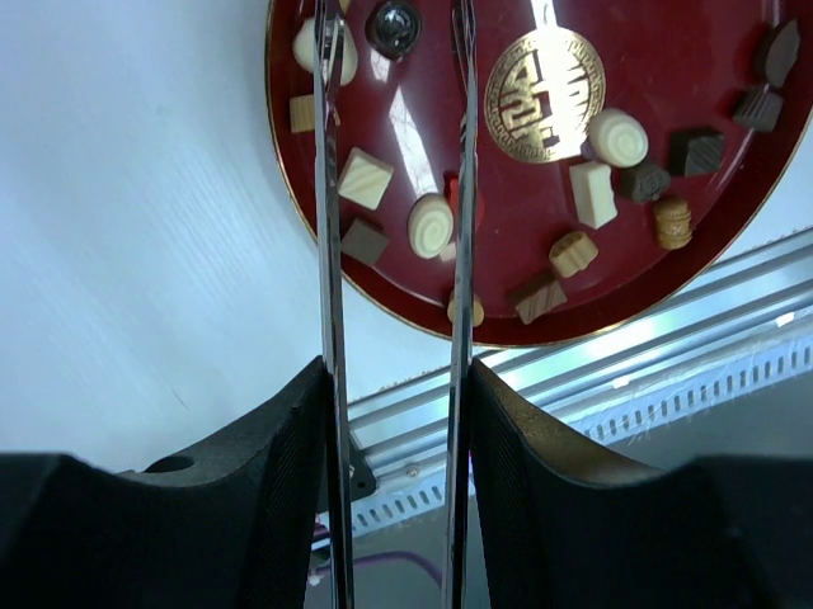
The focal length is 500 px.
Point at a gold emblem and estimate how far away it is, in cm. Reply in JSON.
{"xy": [546, 88], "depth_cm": 27.6}
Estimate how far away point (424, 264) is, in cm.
31.7
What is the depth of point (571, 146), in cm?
29.3
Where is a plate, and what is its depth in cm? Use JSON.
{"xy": [667, 62], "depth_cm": 27.8}
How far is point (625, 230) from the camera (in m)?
0.322
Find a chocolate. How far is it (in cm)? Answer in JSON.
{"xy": [695, 149], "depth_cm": 28.8}
